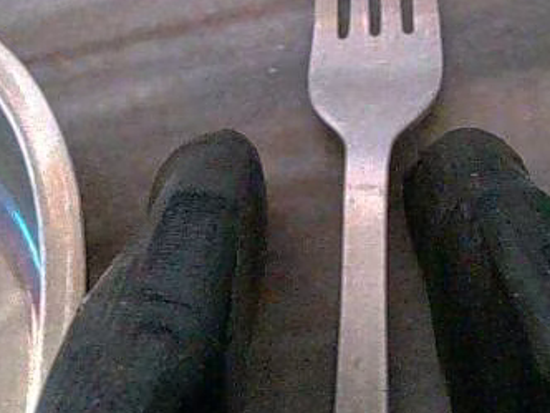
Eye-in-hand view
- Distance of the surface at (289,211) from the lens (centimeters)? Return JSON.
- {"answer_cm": 10.3}
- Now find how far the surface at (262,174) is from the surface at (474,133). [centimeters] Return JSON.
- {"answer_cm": 3.4}
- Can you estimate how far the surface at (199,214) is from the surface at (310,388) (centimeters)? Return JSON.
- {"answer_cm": 2.6}
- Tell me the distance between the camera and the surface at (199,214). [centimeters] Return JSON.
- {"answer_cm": 8.0}
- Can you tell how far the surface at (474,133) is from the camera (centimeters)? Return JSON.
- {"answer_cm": 10.5}
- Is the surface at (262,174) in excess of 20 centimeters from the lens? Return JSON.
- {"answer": false}
